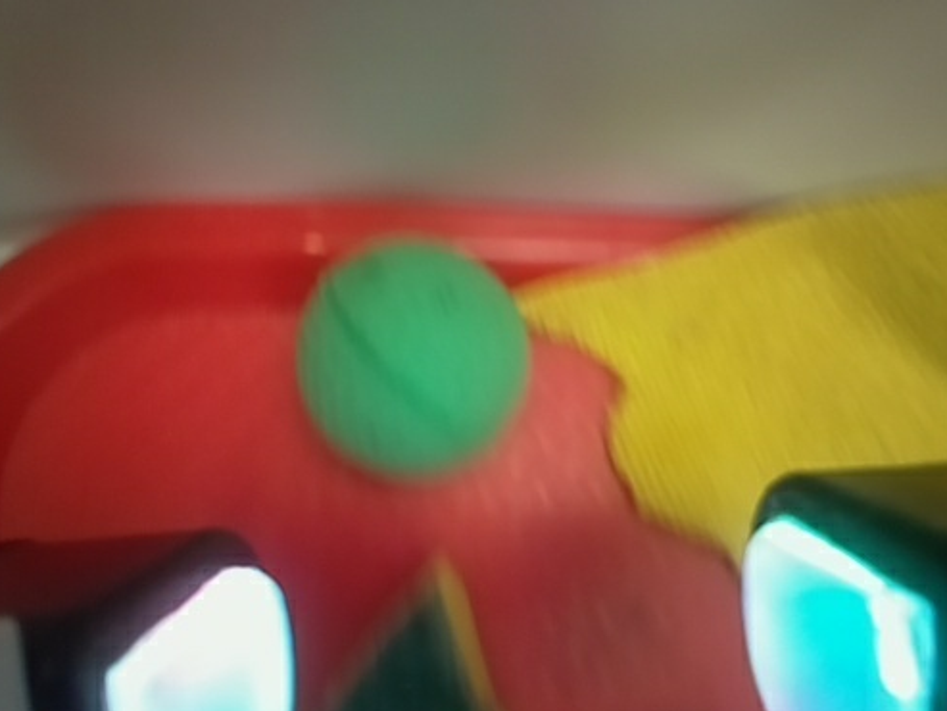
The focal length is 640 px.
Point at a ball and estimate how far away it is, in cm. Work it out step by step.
Location: (413, 360)
Endpoints: (413, 241), (413, 477)
Size in the image = 477 − 241 = 236 px
True size ≈ 3.9 cm
Depth = focal length × true size ÷ size in the image = 640 × 3.9 ÷ 236 = 10.6 cm
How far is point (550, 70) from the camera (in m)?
0.093
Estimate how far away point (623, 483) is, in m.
0.130
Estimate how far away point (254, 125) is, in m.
0.103
